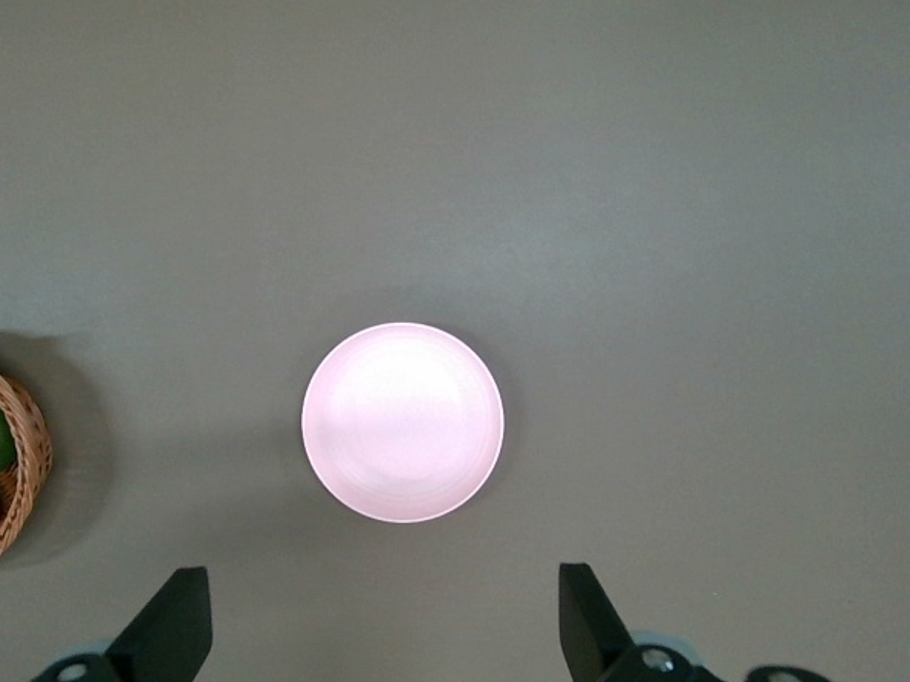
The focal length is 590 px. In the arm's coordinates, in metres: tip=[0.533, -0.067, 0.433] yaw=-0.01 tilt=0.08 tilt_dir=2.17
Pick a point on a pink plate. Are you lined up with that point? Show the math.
Pink plate: pixel (401, 412)
Going straight down, the gripper lands at: (430, 399)
Offset right in the image ≈ -0.030 m
Offset up in the image ≈ -0.012 m
Image right, in the arm's axes = (cos(yaw), sin(yaw)) = (cos(-0.01), sin(-0.01)) = (1.000, -0.010)
Image up, in the arm's axes = (-sin(yaw), cos(yaw)) = (0.010, 1.000)
Move = offset right × image right + offset up × image up = -0.030 × (1.000, -0.010) + (-0.012) × (0.010, 1.000) = (-0.030, -0.012) m
Goal = tip + move = (0.533, -0.067) + (-0.030, -0.012) = (0.503, -0.079) m
Distance to move = √((-0.030)² + (-0.012)²) = 0.032 m
Lined up (within 0.02 m)? 0.032 ≥ 0.02, so no
